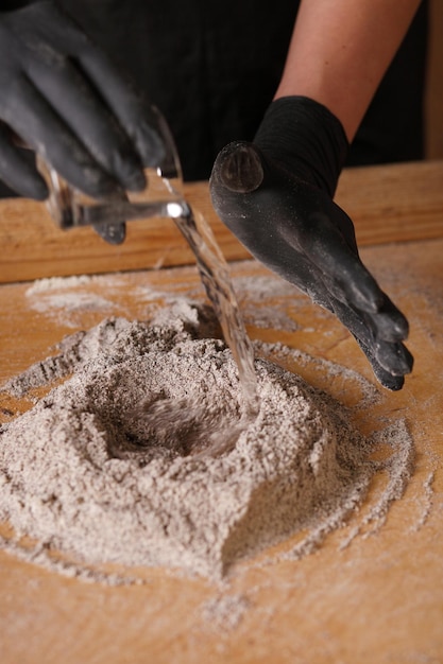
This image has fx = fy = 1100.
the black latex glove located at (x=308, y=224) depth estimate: 25 inches
